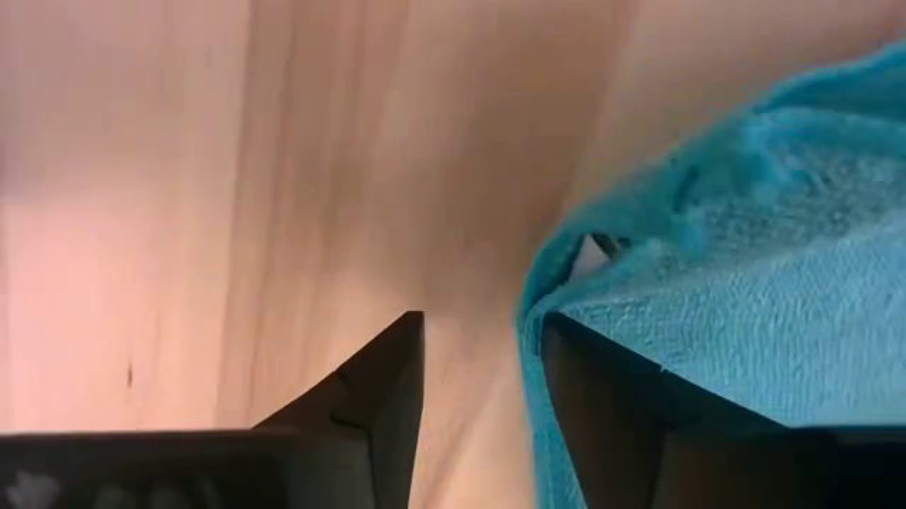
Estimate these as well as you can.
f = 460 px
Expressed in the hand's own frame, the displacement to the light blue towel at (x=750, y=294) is 6 centimeters to the right, 1 centimeter up and 0 centimeters back.
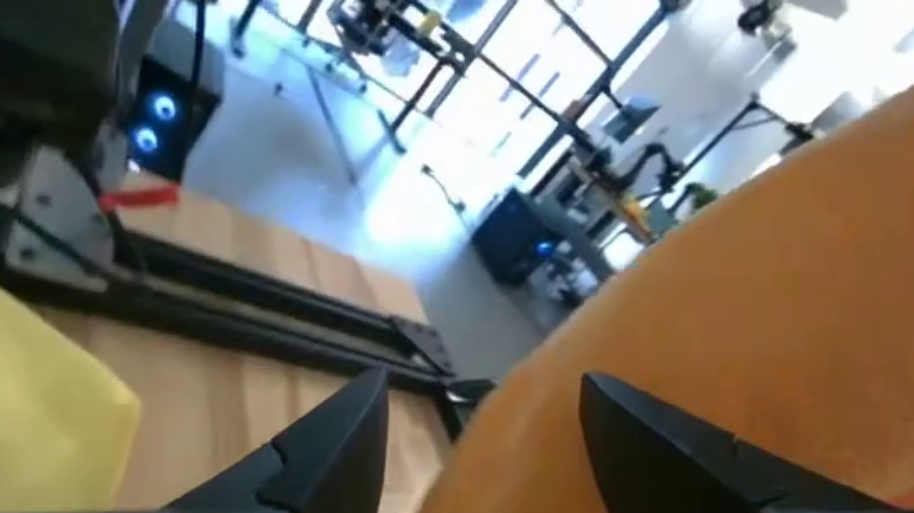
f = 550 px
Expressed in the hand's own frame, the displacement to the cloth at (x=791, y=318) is 6 centimeters to the right, 2 centimeters up and 0 centimeters forward.
